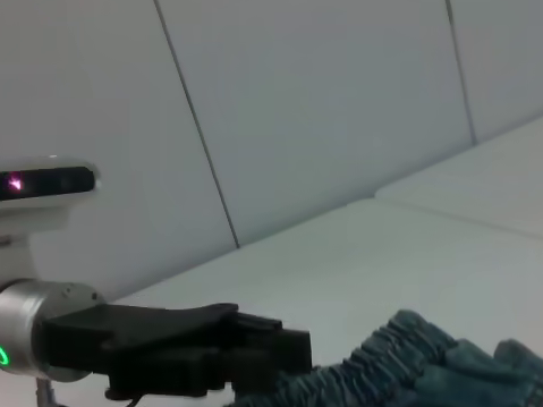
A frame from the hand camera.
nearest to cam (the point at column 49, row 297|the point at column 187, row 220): the point at column 49, row 297
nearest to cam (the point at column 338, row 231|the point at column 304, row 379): the point at column 304, row 379
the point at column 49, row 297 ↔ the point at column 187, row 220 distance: 450 mm
